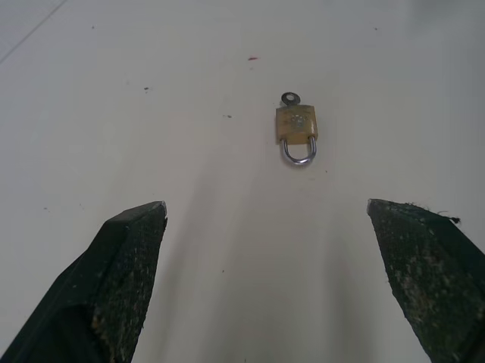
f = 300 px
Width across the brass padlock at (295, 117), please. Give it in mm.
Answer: ~22 mm
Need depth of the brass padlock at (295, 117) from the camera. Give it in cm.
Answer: ~17.5 cm
